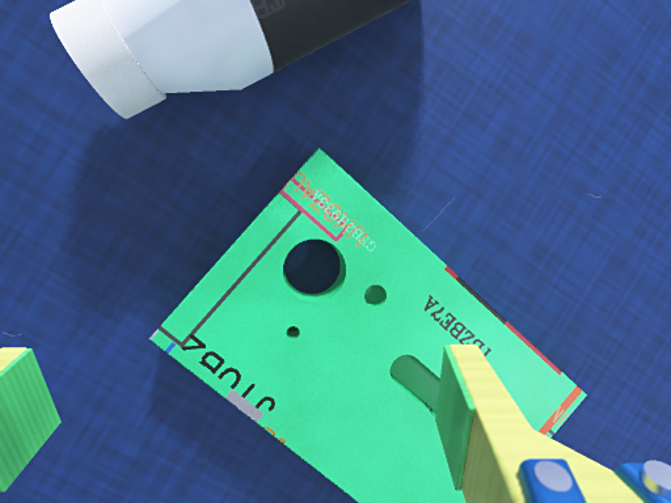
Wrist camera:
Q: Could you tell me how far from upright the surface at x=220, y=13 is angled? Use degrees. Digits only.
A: 58
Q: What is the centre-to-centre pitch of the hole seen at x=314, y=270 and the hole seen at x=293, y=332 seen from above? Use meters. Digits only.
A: 0.02
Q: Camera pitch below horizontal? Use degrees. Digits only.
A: 82
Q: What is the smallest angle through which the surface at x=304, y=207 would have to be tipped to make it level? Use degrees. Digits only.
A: 0
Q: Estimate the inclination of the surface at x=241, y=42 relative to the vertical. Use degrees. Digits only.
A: 37
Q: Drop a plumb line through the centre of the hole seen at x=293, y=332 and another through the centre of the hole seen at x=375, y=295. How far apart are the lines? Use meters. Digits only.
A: 0.03
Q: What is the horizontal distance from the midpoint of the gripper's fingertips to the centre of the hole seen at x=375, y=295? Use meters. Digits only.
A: 0.04
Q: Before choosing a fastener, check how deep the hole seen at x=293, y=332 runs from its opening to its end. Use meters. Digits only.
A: 0.01
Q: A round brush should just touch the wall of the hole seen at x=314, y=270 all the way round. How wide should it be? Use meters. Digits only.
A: 0.02
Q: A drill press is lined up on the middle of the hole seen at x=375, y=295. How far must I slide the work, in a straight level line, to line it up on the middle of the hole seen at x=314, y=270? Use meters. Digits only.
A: 0.02
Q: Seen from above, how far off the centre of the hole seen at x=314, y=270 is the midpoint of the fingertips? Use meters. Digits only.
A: 0.03
